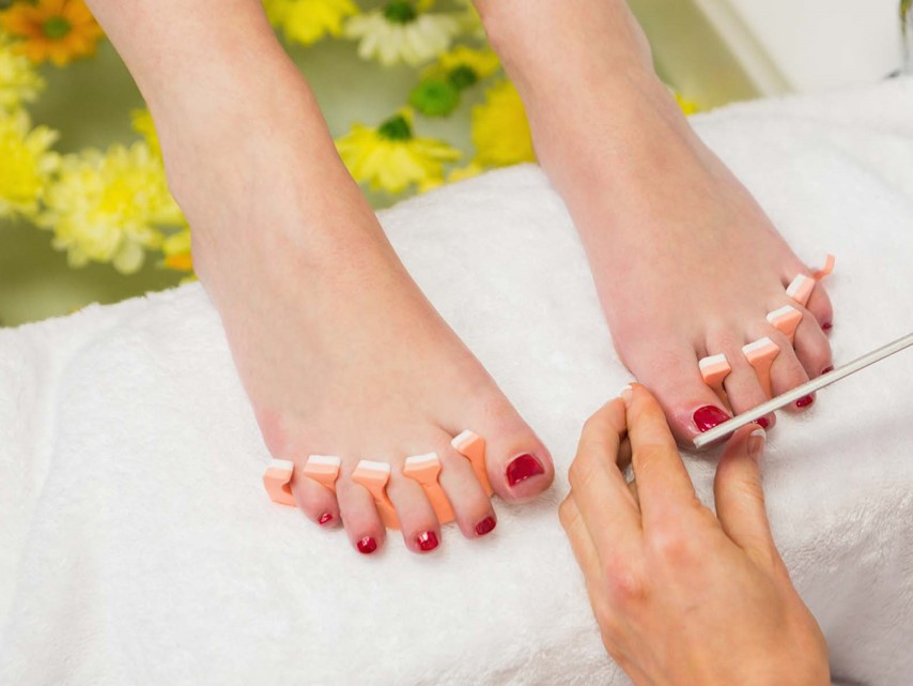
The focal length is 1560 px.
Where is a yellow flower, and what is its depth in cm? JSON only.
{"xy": [110, 207], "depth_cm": 63.0}
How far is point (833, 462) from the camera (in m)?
0.46
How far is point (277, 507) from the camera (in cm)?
45.5
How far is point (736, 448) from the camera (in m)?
0.44
